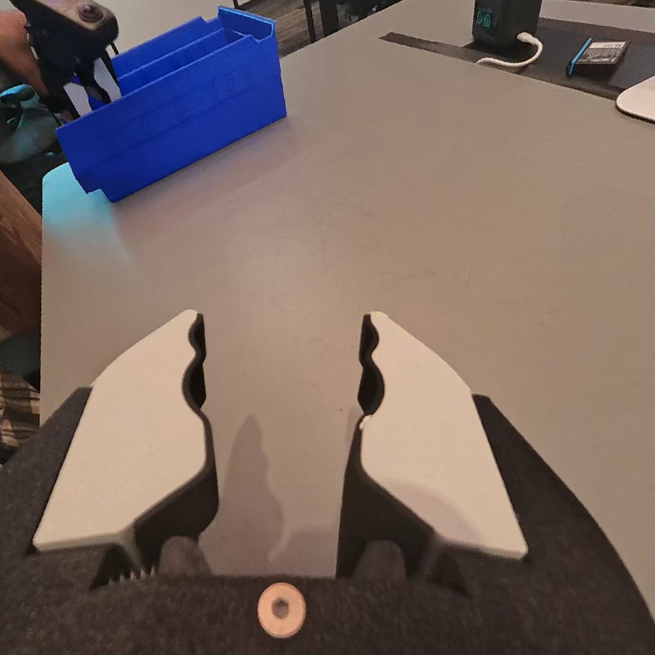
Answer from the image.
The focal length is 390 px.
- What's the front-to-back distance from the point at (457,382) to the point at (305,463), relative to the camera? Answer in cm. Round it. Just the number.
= 13
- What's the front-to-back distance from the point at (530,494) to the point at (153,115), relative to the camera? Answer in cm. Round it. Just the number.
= 37
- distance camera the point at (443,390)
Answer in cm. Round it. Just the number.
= 10
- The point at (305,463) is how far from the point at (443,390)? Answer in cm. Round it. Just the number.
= 15
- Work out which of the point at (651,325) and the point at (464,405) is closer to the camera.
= point at (464,405)
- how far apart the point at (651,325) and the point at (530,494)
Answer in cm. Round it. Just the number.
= 23
